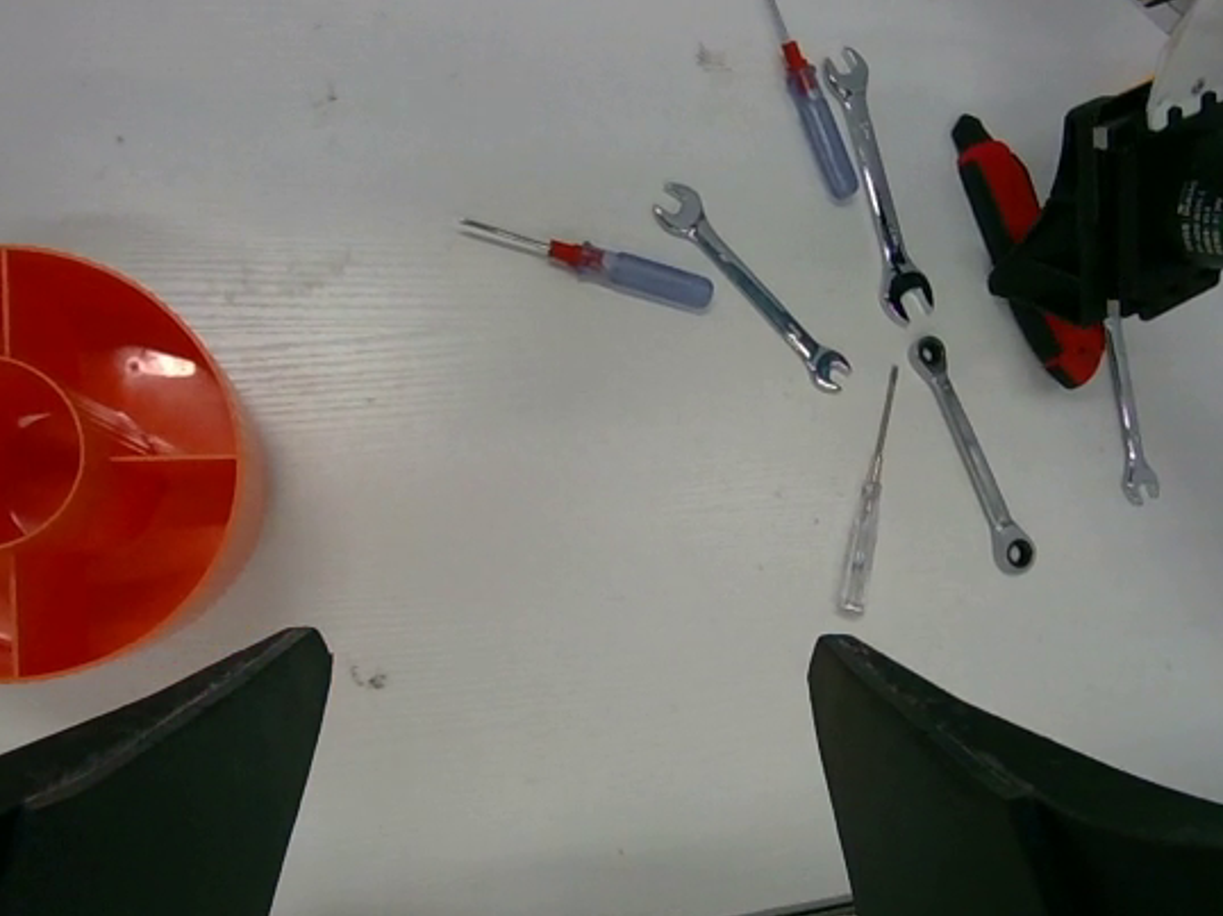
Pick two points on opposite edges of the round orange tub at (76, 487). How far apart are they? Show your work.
Real size ≈ 14.1 cm
Opposite edges: (72, 257), (72, 669)
Size in pixels = 669 - 257 = 412 px
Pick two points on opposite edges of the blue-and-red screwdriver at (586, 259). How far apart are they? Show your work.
Real size ≈ 12.7 cm
Opposite edges: (460, 221), (710, 297)
Size in pixels = √((710 - 460)² + (297 - 221)²) = 261 px
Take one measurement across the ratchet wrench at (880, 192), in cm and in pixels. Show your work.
Real size ≈ 13.8 cm
Opposite edges: (844, 48), (907, 295)
Size in pixels = √((907 - 844)² + (295 - 48)²) = 255 px
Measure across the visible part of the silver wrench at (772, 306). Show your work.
Real size ≈ 11.6 cm
Opposite edges: (678, 209), (836, 372)
Size in pixels = √((836 - 678)² + (372 - 209)²) = 227 px
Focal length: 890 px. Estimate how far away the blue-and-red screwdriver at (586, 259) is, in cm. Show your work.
Depth = focal length × real size / size in pixels = 890 × 12.7 / 261 = 43.3 cm
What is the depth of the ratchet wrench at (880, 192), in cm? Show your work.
Depth = focal length × real size / size in pixels = 890 × 13.8 / 255 = 48.2 cm
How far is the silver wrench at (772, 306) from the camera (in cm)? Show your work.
Depth = focal length × real size / size in pixels = 890 × 11.6 / 227 = 45.5 cm
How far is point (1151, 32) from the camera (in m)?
0.517
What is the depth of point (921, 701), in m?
0.109
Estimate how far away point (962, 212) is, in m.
0.485
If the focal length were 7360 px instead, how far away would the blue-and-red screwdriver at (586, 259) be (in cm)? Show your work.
Depth = focal length × real size / size in pixels = 7360 × 12.7 / 261 = 358.1 cm
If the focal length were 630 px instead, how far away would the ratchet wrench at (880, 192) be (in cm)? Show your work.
Depth = focal length × real size / size in pixels = 630 × 13.8 / 255 = 34.1 cm
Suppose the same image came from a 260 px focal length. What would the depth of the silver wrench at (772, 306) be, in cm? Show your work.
Depth = focal length × real size / size in pixels = 260 × 11.6 / 227 = 13.3 cm
